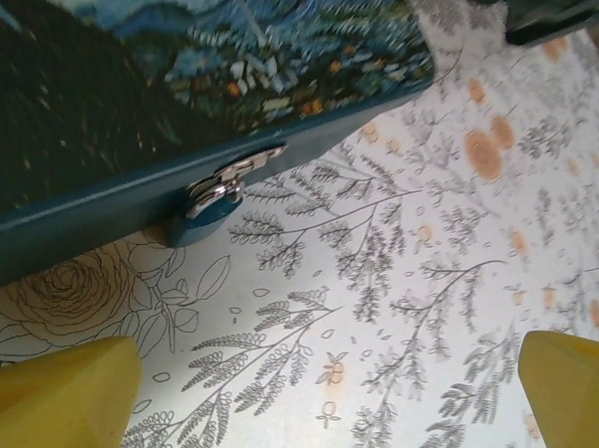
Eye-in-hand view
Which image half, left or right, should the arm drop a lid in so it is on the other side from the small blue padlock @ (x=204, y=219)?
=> right
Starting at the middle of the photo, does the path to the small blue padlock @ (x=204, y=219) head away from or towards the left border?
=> towards
